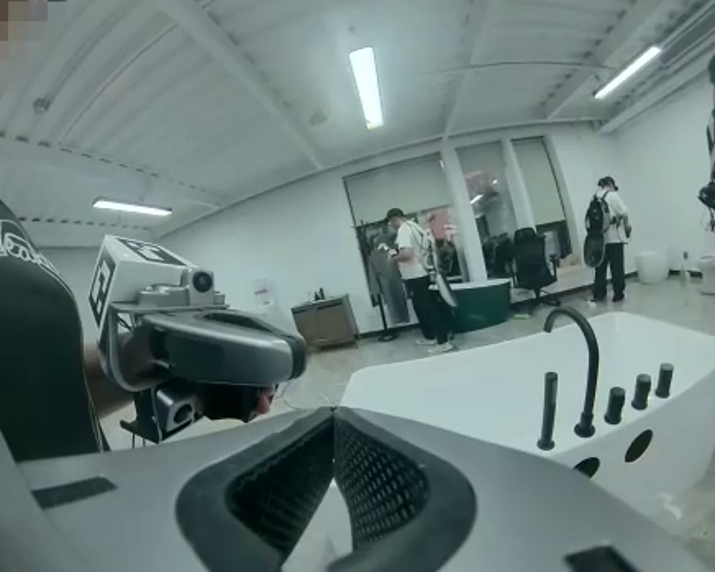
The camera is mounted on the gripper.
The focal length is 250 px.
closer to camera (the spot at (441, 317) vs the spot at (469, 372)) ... spot at (469, 372)
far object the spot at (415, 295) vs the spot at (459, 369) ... spot at (415, 295)
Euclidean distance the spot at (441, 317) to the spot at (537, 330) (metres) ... 1.1
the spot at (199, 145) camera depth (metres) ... 2.2
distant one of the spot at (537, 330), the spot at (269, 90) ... spot at (537, 330)
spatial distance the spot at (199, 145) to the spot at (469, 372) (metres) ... 3.1
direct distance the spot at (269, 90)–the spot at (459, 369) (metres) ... 2.5
